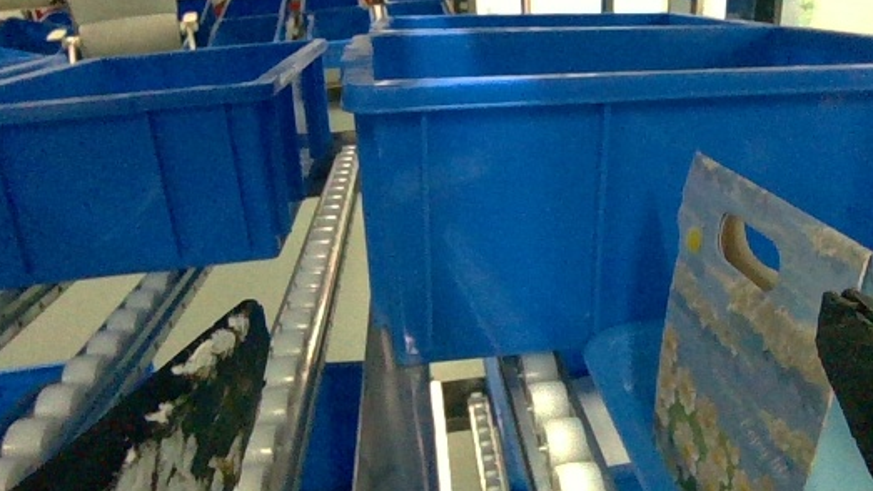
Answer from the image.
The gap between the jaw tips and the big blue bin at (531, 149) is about 27.0 cm.
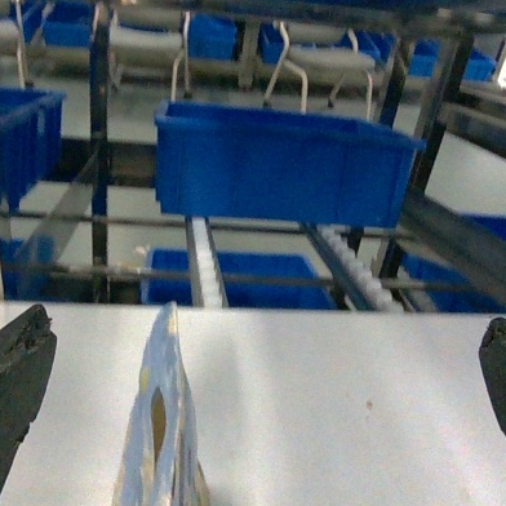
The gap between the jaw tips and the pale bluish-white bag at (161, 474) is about 12.9 cm.
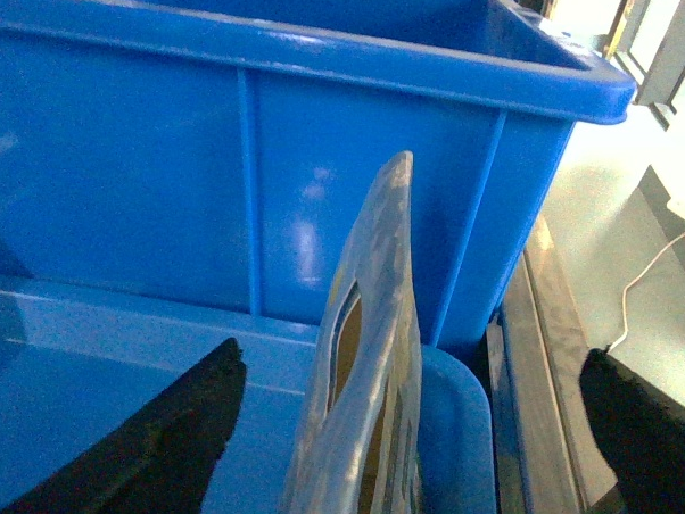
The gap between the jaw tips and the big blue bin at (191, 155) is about 14.2 cm.
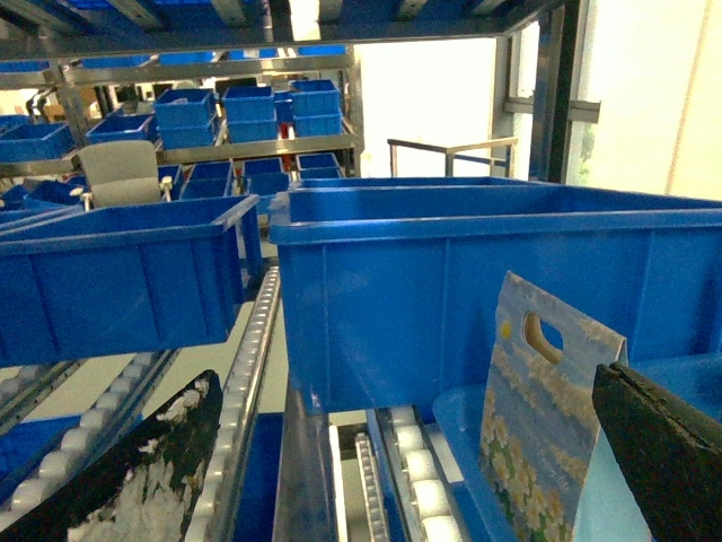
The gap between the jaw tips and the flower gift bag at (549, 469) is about 18.7 cm.
